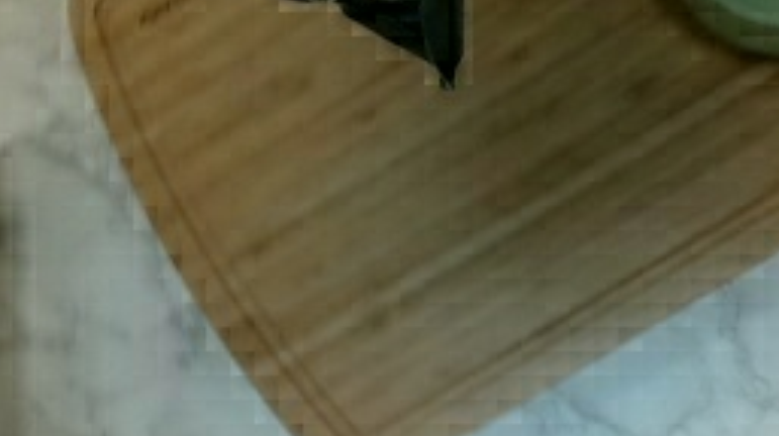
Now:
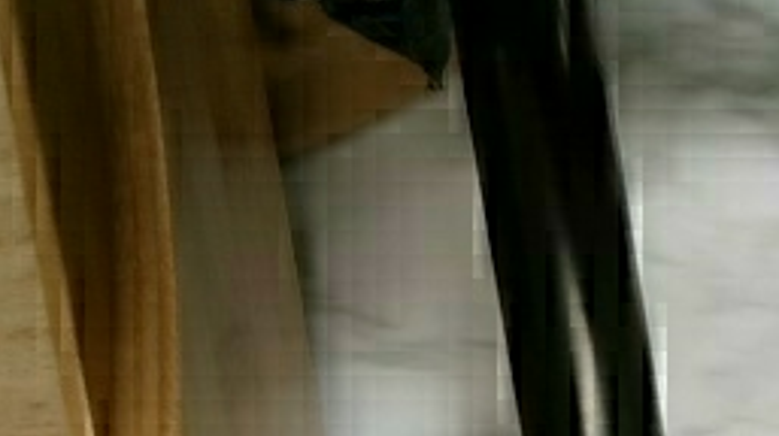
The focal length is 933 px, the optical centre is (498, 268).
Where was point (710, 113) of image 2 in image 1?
out of view
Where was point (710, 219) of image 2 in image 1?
out of view
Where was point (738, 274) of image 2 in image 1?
out of view
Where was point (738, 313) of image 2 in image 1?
out of view
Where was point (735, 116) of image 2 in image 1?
out of view
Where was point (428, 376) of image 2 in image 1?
out of view
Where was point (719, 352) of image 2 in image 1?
out of view
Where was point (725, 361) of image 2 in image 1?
out of view
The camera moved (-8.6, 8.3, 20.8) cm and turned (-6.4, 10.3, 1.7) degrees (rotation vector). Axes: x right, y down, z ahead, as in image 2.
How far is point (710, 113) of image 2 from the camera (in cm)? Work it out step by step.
In image 1: out of view, so can't triangulate
Estimated depth: about 22.5 cm
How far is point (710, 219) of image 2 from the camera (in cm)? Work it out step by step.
In image 1: out of view, so can't triangulate
Estimated depth: about 22.6 cm
